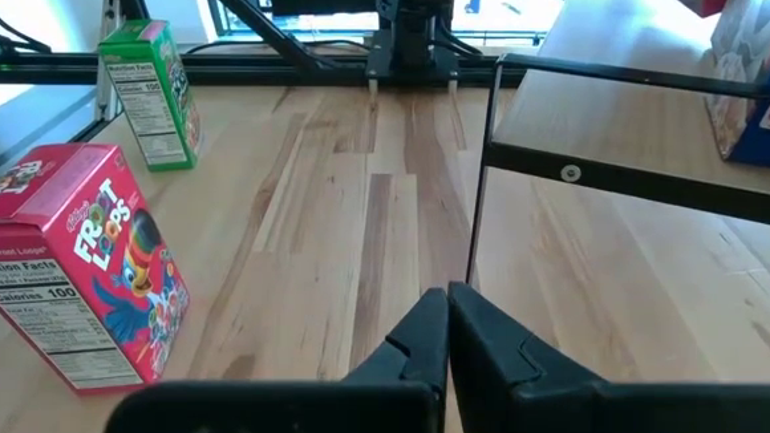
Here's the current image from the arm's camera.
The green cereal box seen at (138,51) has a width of 6.2 cm.
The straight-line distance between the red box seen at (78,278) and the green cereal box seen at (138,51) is 24.6 cm.
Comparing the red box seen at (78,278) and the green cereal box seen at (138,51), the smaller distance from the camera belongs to the red box.
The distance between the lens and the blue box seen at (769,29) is 15.8 cm.
